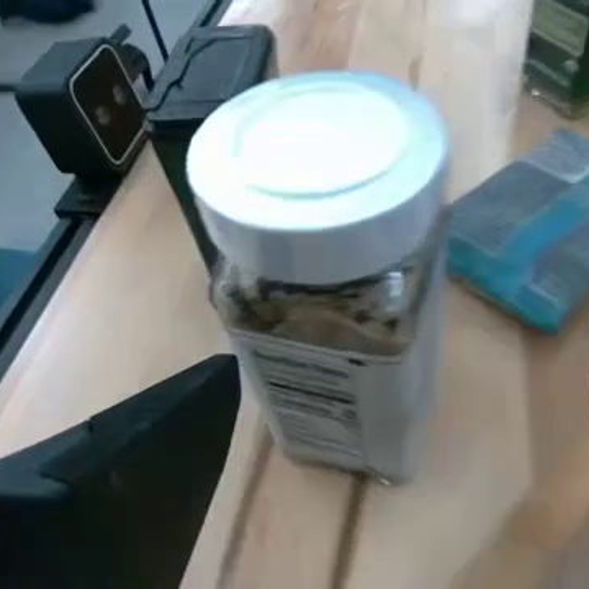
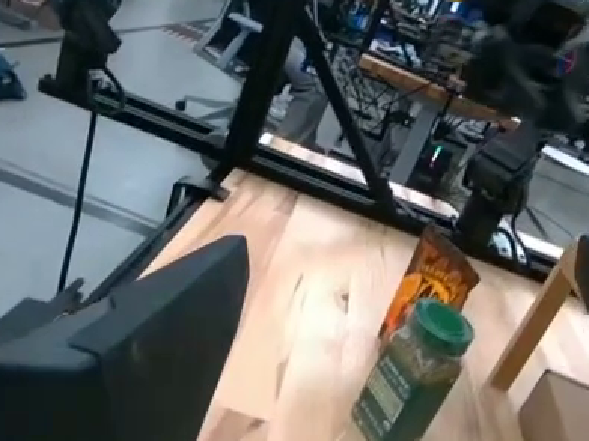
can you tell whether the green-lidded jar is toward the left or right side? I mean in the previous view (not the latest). right
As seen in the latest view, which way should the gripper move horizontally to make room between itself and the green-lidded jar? left
